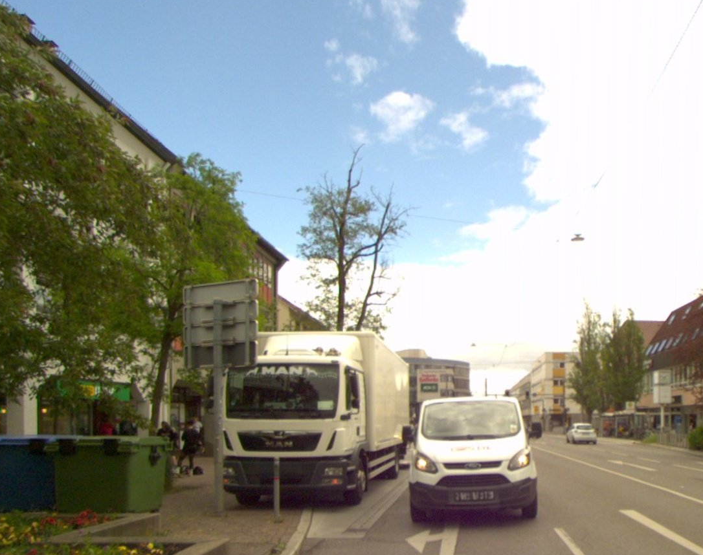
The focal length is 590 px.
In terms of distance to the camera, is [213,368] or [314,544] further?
[213,368]

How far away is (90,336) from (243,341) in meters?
3.25

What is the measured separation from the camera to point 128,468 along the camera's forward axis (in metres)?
8.24

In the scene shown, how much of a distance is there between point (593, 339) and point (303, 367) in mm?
69316

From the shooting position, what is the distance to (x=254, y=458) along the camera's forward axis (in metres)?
10.1

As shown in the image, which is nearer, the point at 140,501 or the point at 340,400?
the point at 140,501

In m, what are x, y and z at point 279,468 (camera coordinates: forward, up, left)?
(10.13, -3.28, 1.21)

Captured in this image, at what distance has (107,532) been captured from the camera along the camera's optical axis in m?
7.69

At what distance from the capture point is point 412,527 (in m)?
8.44

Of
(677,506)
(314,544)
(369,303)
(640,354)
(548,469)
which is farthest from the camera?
(640,354)

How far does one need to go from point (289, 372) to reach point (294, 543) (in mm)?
4123

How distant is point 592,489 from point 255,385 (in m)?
7.57

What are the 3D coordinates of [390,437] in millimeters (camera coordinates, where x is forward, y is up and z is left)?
(14230, -3910, -964)

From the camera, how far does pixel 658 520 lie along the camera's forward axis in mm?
7898

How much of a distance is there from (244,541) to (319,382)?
3.15 metres

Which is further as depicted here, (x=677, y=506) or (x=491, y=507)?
(x=677, y=506)

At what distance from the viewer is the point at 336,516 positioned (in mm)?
10177

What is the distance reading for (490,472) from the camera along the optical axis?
845 centimetres

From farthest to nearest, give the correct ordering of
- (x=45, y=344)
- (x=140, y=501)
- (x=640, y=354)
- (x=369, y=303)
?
(x=640, y=354) → (x=369, y=303) → (x=140, y=501) → (x=45, y=344)

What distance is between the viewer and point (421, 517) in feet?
26.1

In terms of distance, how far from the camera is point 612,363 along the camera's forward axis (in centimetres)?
5159

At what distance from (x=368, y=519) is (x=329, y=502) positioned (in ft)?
7.39

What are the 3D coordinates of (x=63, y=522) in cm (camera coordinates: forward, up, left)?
(823, -330, 378)
